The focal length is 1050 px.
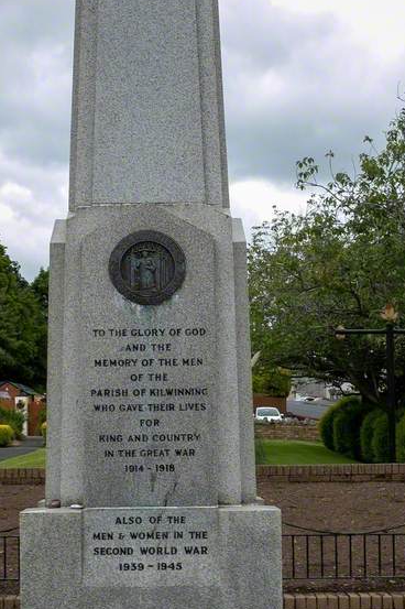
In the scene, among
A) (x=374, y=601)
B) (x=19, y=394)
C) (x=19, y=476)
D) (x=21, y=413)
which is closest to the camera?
(x=374, y=601)

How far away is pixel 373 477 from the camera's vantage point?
1668cm

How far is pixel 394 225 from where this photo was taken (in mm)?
18783

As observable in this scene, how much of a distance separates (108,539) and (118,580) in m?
0.25

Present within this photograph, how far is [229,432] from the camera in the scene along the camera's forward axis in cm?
660

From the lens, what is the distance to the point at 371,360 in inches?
1065

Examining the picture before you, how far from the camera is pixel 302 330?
971 inches

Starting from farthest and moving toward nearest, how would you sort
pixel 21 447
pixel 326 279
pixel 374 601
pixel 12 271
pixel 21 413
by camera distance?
pixel 12 271, pixel 21 413, pixel 21 447, pixel 326 279, pixel 374 601

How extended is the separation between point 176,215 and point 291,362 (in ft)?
75.5

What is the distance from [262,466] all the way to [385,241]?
5110 millimetres

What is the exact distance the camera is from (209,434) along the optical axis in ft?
21.4

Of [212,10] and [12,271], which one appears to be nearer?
[212,10]

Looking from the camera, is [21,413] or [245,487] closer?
[245,487]

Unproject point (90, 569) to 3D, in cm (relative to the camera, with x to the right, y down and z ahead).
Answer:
(-67, 160, 628)

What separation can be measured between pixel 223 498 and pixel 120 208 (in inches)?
77.4

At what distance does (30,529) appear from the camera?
20.5 feet

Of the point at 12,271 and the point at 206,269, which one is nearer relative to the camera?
the point at 206,269

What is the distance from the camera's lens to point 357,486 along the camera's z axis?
641 inches

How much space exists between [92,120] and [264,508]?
2.77m

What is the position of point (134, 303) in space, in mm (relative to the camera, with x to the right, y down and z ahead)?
(-429, -6, 6638)

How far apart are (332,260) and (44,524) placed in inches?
750

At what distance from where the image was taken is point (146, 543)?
634 cm

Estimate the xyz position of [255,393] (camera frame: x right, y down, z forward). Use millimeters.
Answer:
(3536, 5947, 70087)
